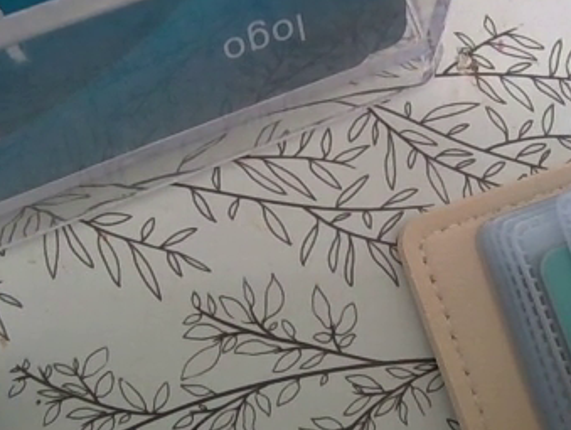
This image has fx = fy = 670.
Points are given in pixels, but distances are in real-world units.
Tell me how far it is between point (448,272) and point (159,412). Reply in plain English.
Between point (448,272) and point (159,412), the distance is 1.9 inches.
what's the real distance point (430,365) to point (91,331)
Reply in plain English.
Point (430,365) and point (91,331) are 2.1 inches apart.
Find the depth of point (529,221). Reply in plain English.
The z-distance from the camera to point (529,221) is 4.0 inches.
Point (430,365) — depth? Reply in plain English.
The distance between the lens and point (430,365) is 4.2 inches.
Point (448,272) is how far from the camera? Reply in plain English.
From the look of it, point (448,272) is 4.2 inches from the camera.
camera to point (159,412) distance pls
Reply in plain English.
The camera's distance to point (159,412) comes out to 4.1 inches.
